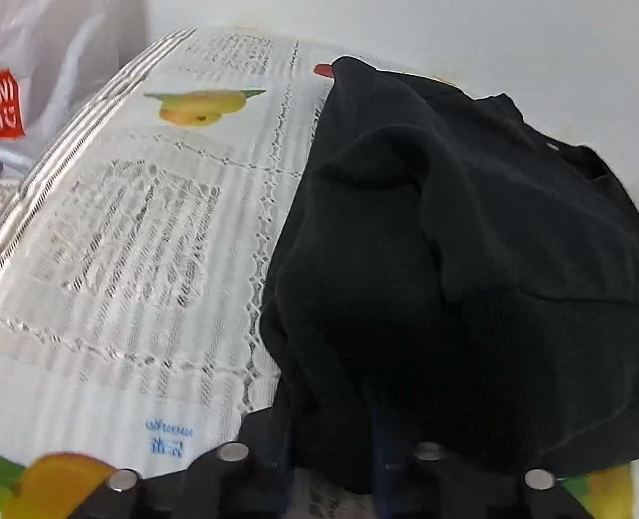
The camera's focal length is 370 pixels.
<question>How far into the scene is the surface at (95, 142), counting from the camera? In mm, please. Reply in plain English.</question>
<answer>The distance between the lens and the surface at (95, 142) is 183mm.</answer>
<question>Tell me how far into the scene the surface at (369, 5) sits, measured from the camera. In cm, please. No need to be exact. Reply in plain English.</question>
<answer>In camera coordinates, the surface at (369, 5) has a depth of 35cm.</answer>
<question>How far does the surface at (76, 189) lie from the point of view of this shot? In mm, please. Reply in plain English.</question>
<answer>The surface at (76, 189) lies at roughly 158mm from the camera.</answer>
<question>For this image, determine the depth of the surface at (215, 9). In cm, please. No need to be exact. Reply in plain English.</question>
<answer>The depth of the surface at (215, 9) is 35cm.</answer>
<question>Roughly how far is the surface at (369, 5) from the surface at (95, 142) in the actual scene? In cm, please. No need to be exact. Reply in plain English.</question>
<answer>The Euclidean distance from the surface at (369, 5) to the surface at (95, 142) measures 34cm.</answer>
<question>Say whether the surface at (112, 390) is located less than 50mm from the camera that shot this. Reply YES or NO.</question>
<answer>NO</answer>
